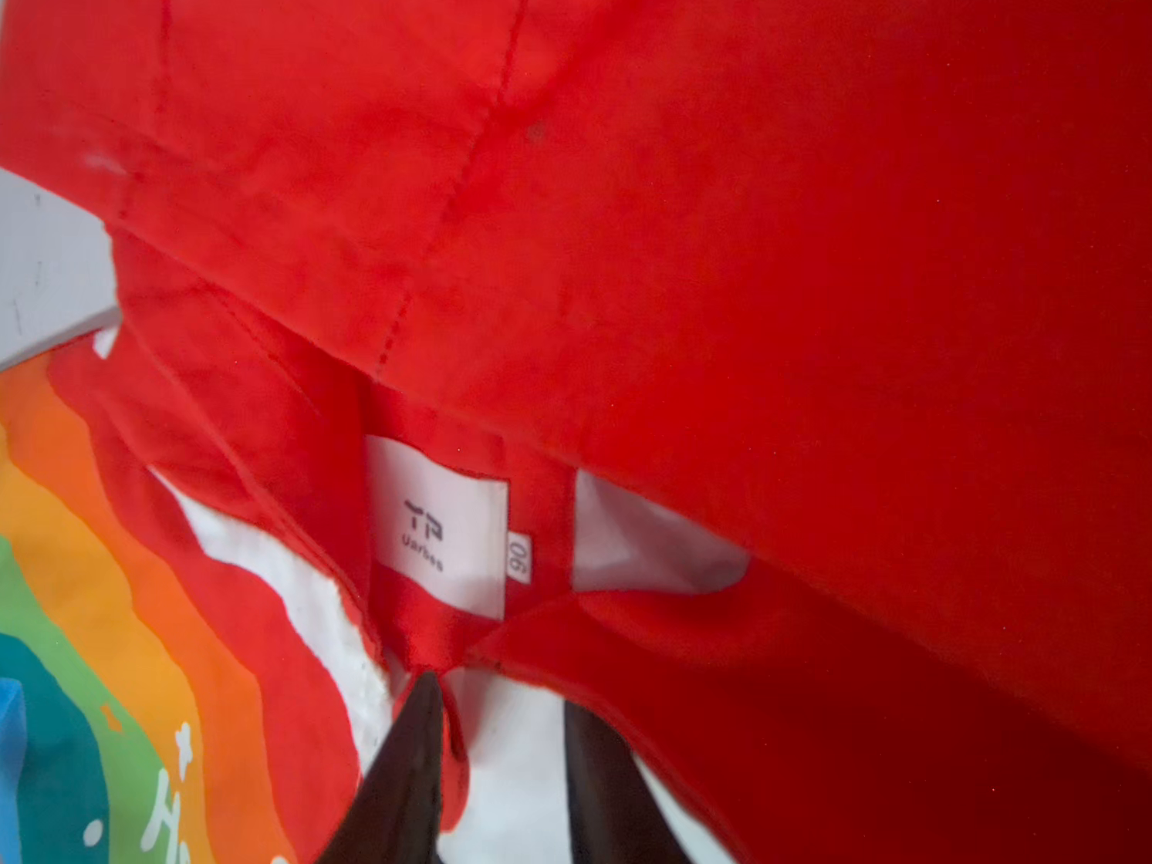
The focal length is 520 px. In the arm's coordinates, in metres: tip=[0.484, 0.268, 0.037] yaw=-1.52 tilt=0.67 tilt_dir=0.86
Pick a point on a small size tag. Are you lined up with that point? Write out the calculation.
Small size tag: at (518, 558)
Spot straight below the gripper: (519, 698)
Offset right in the picture: about -0.006 m
Offset up in the picture: about 0.021 m
Picture right, in the arm's axes = (cos(yaw), sin(yaw)) = (cos(-1.52), sin(-1.52)) = (0.051, -0.999)
Picture up, in the arm's axes = (-sin(yaw), cos(yaw)) = (0.999, 0.051)
Move = offset right * picture right + offset up * picture up = -0.006 * (0.051, -0.999) + 0.021 * (0.999, 0.051) = (0.021, 0.007) m
Target = tip + move = (0.484, 0.268) + (0.021, 0.007) = (0.505, 0.275) m
Distance to move = sqrt(0.021^2 + 0.007^2) = 0.022 m
Lined up (within 0.02 m)? 0.022 >= 0.02, so no
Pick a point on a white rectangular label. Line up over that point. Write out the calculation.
White rectangular label: at (439, 533)
Spot straight below the gripper: (519, 698)
Offset right in the picture: about -0.025 m
Offset up in the picture: about 0.023 m
Picture right, in the arm's axes = (cos(yaw), sin(yaw)) = (cos(-1.52), sin(-1.52)) = (0.051, -0.999)
Picture up, in the arm's axes = (-sin(yaw), cos(yaw)) = (0.999, 0.051)
Move = offset right * picture right + offset up * picture up = -0.025 * (0.051, -0.999) + 0.023 * (0.999, 0.051) = (0.022, 0.026) m
Target = tip + move = (0.484, 0.268) + (0.022, 0.026) = (0.506, 0.294) m
Distance to move = sqrt(0.022^2 + 0.026^2) = 0.034 m
Lined up before moving (within 0.02 m)? 0.034 >= 0.02, so no
